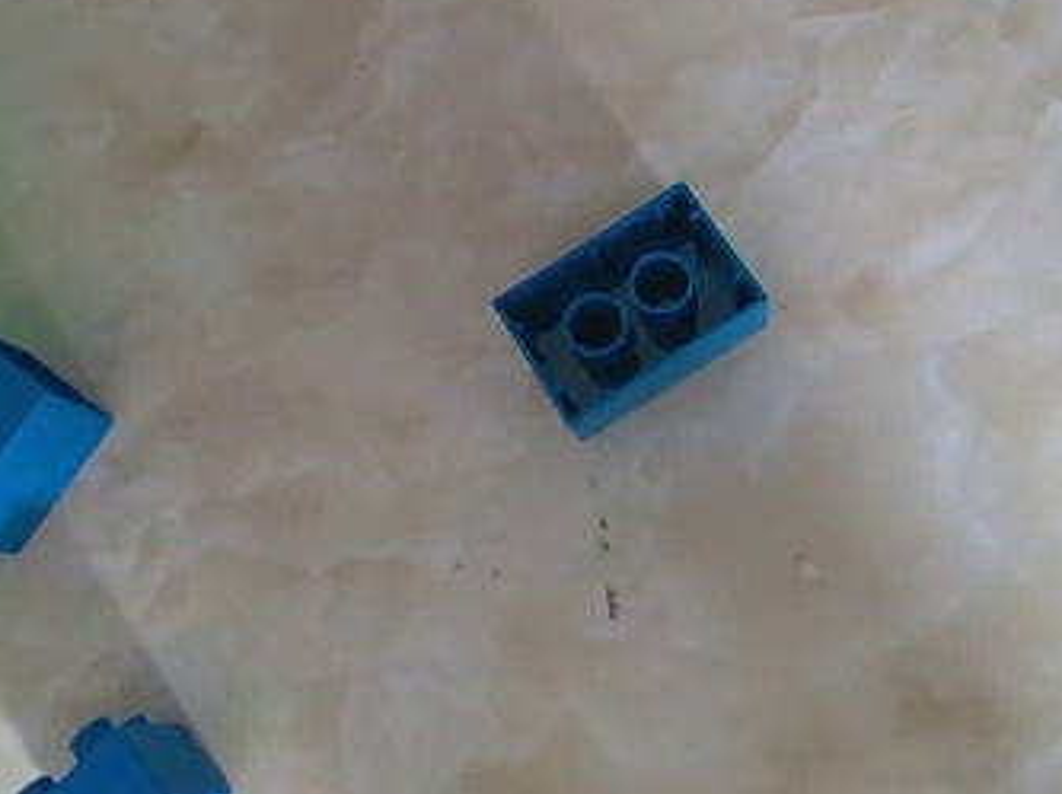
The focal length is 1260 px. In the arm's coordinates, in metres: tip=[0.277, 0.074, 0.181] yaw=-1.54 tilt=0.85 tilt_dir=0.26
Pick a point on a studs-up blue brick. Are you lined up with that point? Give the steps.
Studs-up blue brick: pixel (629, 307)
Going straight down, the gripper lands at: (672, 701)
Error right in the image: about -0.004 m
Error up in the image: about 0.079 m
Image right, in the arm's axes = (cos(yaw), sin(yaw)) = (cos(-1.54), sin(-1.54)) = (0.031, -1.000)
Image up, in the arm's axes = (-sin(yaw), cos(yaw)) = (1.000, 0.031)
Move = error right * image right + error up * image up = -0.004 * (0.031, -1.000) + 0.079 * (1.000, 0.031) = (0.079, 0.006) m
Target = tip + move = (0.277, 0.074) + (0.079, 0.006) = (0.356, 0.080) m
Length of the move = sqrt(0.079^2 + 0.006^2) = 0.079 m
Lined up (within 0.02 m)? 0.079 >= 0.02, so no
